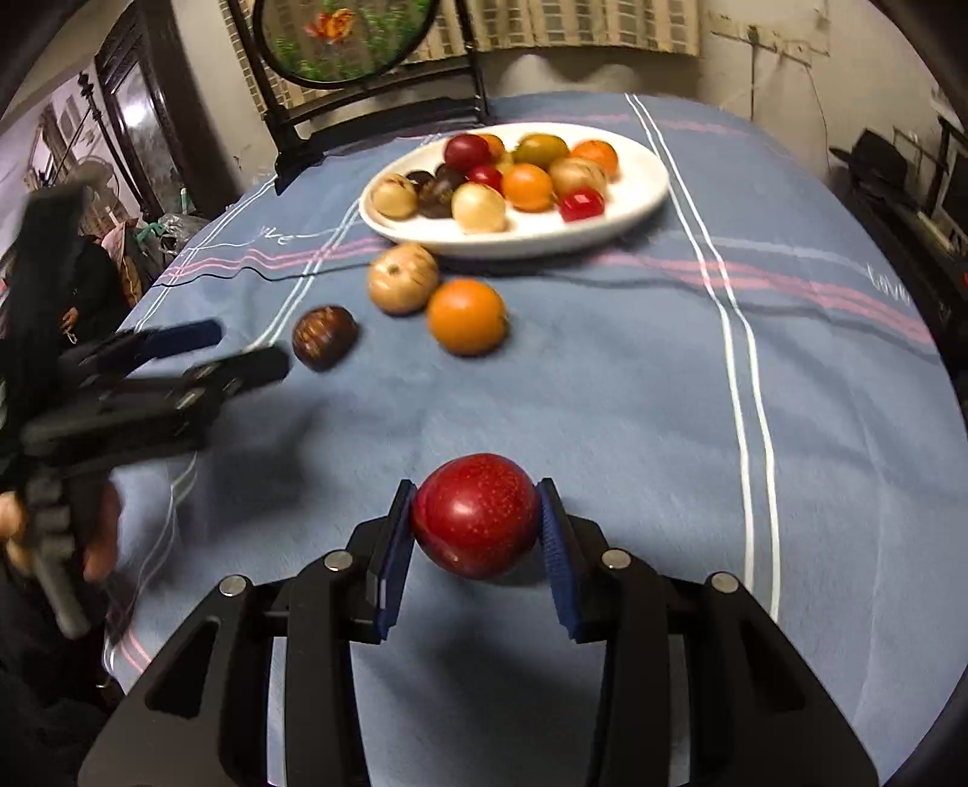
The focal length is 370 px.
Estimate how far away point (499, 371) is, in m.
0.184
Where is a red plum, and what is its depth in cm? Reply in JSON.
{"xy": [475, 515], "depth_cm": 9.3}
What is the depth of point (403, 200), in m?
0.267
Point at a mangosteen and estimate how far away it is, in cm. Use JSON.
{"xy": [325, 336], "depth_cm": 20.1}
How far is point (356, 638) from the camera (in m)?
0.064
